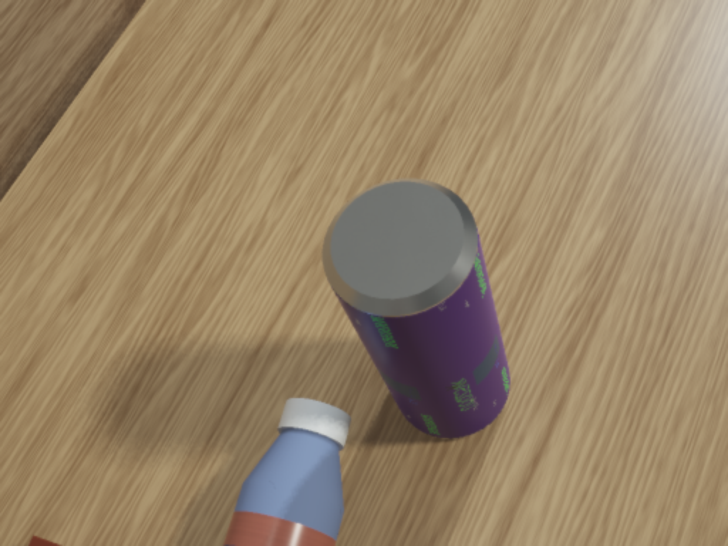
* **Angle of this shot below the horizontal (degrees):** 58
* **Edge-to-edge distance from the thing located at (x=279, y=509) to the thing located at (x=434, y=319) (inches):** 0.8
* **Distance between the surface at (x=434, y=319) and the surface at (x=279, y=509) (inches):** 4.5
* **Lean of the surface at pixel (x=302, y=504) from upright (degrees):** 59
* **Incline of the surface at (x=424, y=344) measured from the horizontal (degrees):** 90
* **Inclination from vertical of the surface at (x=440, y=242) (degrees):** 90
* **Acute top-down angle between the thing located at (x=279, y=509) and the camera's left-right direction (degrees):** 75
